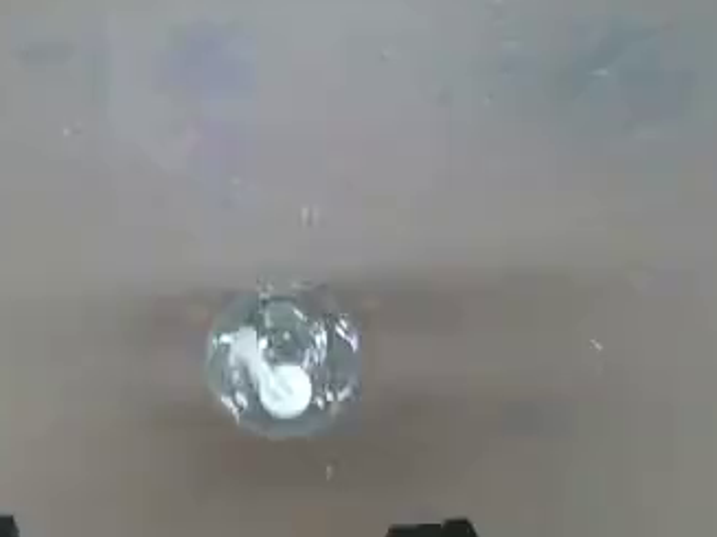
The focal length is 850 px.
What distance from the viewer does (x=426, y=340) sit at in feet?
1.525

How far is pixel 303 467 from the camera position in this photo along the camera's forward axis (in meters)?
0.467

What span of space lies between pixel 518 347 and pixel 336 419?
0.106m

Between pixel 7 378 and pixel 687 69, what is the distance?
398 mm

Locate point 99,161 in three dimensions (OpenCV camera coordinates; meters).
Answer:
(-0.138, -0.057, 0.439)

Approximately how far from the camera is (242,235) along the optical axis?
1.476 feet

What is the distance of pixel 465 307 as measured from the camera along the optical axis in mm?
465

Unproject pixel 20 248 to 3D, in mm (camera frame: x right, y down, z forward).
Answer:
(-182, -11, 440)

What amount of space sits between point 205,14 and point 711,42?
263mm

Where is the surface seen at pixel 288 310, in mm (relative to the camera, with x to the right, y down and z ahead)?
(-39, 22, 456)

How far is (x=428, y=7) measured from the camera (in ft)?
1.462

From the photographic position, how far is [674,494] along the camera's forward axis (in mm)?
487

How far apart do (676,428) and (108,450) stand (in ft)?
1.021

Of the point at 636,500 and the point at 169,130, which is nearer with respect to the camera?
the point at 169,130

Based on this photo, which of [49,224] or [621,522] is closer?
[49,224]

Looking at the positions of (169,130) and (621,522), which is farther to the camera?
(621,522)

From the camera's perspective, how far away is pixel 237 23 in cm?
43.8

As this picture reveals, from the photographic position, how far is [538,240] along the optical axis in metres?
0.464

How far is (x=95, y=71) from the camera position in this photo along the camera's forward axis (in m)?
0.433

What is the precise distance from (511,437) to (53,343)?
0.256m

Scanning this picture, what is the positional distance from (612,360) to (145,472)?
0.860 feet
